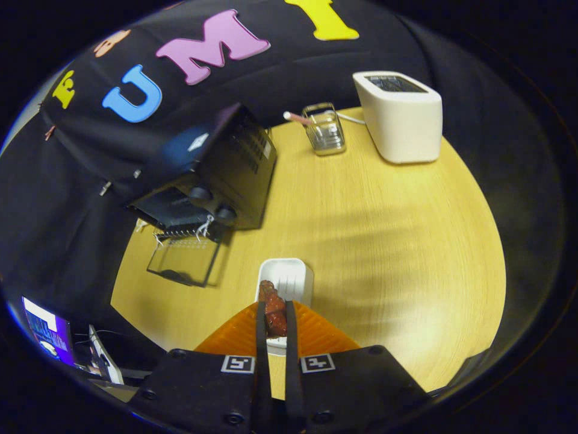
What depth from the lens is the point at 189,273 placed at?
38.0 centimetres

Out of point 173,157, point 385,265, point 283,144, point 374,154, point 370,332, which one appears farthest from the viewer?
point 283,144

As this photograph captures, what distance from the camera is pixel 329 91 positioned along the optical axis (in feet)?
1.79

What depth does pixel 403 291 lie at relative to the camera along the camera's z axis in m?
0.21

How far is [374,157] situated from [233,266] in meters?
0.37

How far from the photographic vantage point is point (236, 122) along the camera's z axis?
32.8 centimetres

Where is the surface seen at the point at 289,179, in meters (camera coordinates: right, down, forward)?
(0.001, -0.093, 0.425)

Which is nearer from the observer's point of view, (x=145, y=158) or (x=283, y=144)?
(x=283, y=144)

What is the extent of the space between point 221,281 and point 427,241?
36.5cm

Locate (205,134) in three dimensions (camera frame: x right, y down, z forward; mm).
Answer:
(-140, -165, 291)

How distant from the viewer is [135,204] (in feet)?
1.25

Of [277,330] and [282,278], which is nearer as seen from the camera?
[277,330]

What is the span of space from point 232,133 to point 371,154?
279 mm

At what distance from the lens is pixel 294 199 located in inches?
15.24

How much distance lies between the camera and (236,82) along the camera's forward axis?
514 millimetres

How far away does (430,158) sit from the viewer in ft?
0.94

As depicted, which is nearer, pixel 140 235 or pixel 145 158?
pixel 140 235

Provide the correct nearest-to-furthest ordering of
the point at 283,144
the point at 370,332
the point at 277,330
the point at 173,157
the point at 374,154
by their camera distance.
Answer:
the point at 277,330 → the point at 370,332 → the point at 173,157 → the point at 374,154 → the point at 283,144

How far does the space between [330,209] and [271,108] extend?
538mm

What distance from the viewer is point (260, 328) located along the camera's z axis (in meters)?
0.09

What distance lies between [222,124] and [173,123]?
573mm

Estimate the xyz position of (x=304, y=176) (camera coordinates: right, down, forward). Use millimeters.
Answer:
(35, -99, 411)

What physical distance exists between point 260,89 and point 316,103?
0.20 metres
